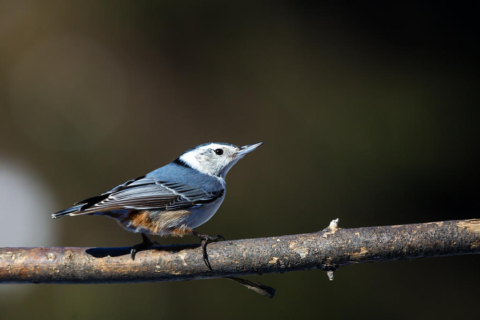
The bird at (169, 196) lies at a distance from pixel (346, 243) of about 11.3 cm.
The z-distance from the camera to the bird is 41.3 cm.
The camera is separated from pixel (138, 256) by 38.4 cm.
